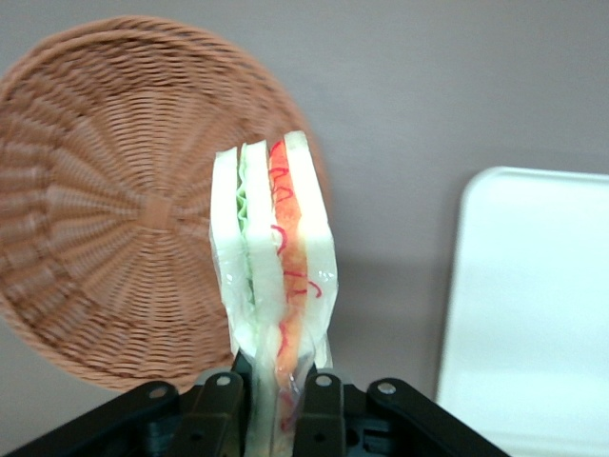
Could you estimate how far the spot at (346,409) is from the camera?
Maybe 10.8 centimetres.
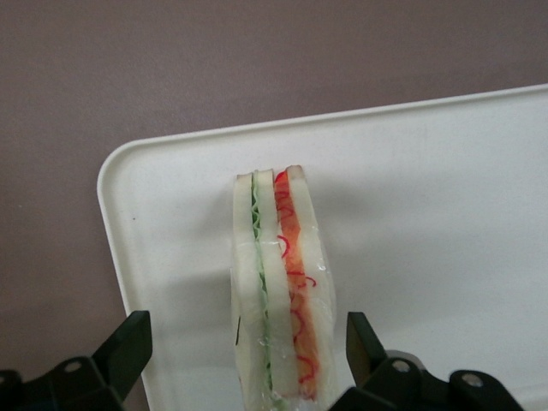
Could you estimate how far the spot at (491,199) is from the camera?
Maybe 25.6 centimetres.
